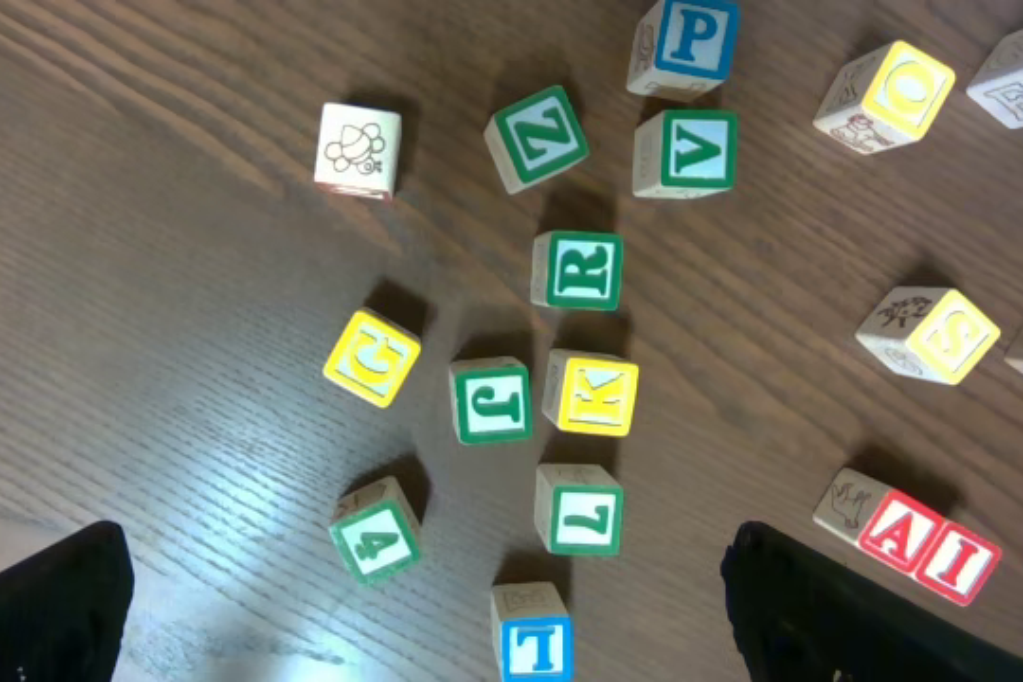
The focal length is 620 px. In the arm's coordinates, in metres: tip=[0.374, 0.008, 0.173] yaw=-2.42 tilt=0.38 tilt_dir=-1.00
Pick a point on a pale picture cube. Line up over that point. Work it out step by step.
Pale picture cube: at (925, 332)
Going straight down, the gripper lands at: (399, 395)
Offset right in the image: about 0.216 m
Offset up in the image: about 0.027 m
Image right, in the arm's axes = (cos(yaw), sin(yaw)) = (cos(-2.42), sin(-2.42)) = (-0.751, -0.661)
Image up, in the arm's axes = (-sin(yaw), cos(yaw)) = (0.661, -0.751)
Move = offset right * image right + offset up * image up = 0.216 * (-0.751, -0.661) + 0.027 * (0.661, -0.751) = (-0.144, -0.163) m
Goal = tip + move = (0.374, 0.008) + (-0.144, -0.163) = (0.230, -0.155) m
Distance to move = sqrt((-0.144)^2 + (-0.163)^2) = 0.217 m
Lined up to begin with (within 0.02 m)? 0.217 >= 0.02, so no
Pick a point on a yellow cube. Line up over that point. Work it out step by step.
Yellow cube: at (374, 353)
Going straight down, the gripper lands at: (399, 395)
Offset right in the image: about -0.010 m
Offset up in the image: about 0.018 m
Image right, in the arm's axes = (cos(yaw), sin(yaw)) = (cos(-2.42), sin(-2.42)) = (-0.751, -0.661)
Image up, in the arm's axes = (-sin(yaw), cos(yaw)) = (0.661, -0.751)
Move = offset right * image right + offset up * image up = -0.010 * (-0.751, -0.661) + 0.018 * (0.661, -0.751) = (0.019, -0.007) m
Goal = tip + move = (0.374, 0.008) + (0.019, -0.007) = (0.393, 0.001) m
Distance to move = sqrt(0.019^2 + (-0.007)^2) = 0.02025 m
Lined up to begin with (within 0.02 m)? 0.02025 >= 0.02, so no
